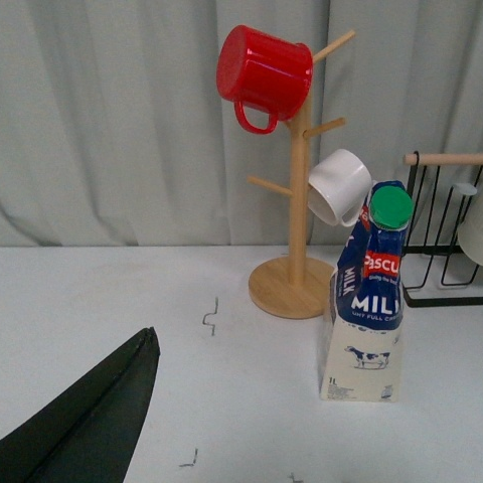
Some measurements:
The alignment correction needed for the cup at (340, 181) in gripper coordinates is 0.062 m to the right and 0.095 m down.
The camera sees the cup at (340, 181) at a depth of 0.458 m.
